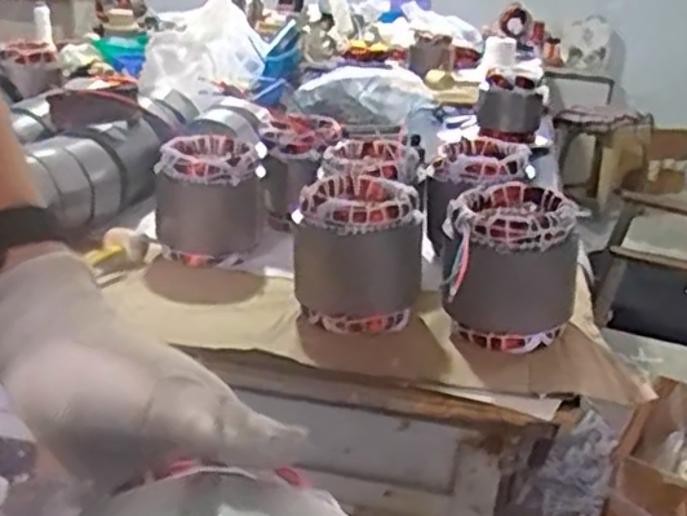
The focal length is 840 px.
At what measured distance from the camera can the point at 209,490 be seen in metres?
0.318

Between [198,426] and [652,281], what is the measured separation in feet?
6.300

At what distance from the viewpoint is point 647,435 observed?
5.494ft

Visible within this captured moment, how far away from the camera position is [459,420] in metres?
0.879

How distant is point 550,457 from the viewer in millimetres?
2162

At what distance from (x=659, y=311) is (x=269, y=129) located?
44.77 inches

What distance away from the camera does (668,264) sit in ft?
6.861

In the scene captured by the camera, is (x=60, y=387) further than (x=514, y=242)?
No

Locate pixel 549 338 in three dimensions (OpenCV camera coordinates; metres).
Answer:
(0.244, 0.095, 0.989)

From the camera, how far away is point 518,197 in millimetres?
1042

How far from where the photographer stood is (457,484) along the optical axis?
0.942 meters

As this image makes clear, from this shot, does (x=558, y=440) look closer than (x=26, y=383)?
No

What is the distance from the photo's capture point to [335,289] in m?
1.030

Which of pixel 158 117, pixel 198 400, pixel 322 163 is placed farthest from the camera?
pixel 158 117

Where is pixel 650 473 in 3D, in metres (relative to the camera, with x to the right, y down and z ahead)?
(0.508, 0.357, 1.382)

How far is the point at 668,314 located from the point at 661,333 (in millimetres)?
47

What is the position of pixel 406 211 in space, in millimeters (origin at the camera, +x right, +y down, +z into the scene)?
(75, -56, 999)

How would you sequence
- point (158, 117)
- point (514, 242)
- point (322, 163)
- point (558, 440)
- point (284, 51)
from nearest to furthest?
point (514, 242)
point (322, 163)
point (158, 117)
point (558, 440)
point (284, 51)

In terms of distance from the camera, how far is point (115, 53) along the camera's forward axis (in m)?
2.682

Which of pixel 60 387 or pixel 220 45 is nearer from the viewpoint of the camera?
pixel 60 387

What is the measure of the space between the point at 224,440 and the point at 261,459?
17 mm

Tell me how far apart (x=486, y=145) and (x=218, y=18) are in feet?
4.536

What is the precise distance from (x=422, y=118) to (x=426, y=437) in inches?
60.10
